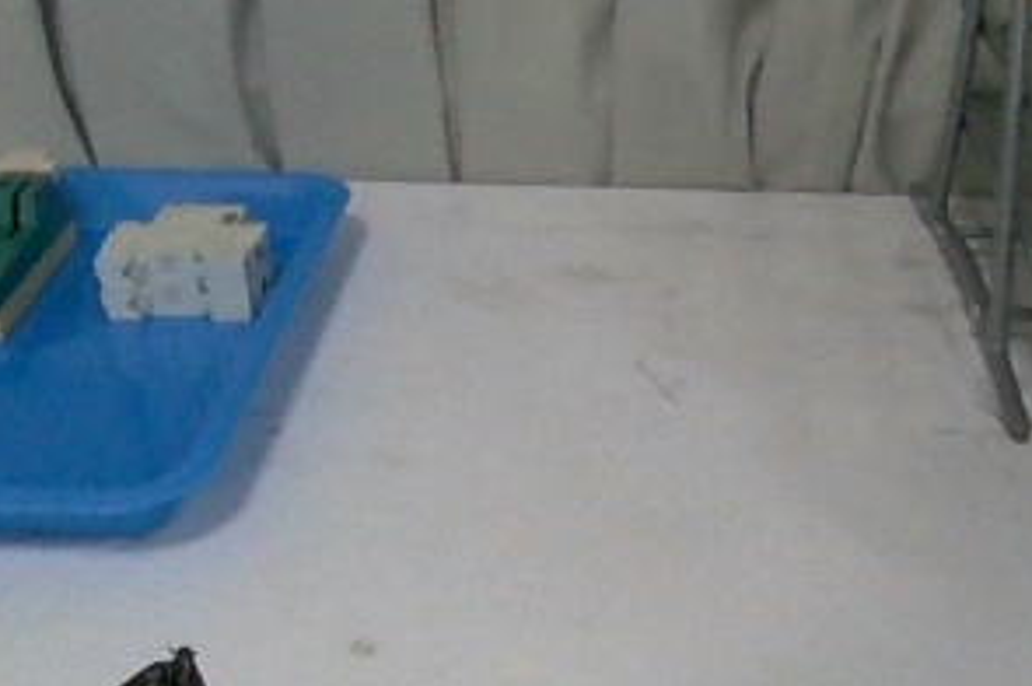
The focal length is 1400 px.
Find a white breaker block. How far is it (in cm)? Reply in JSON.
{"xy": [190, 264], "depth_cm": 67.8}
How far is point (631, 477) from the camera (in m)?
0.59
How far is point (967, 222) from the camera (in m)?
0.79
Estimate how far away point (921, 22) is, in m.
0.77
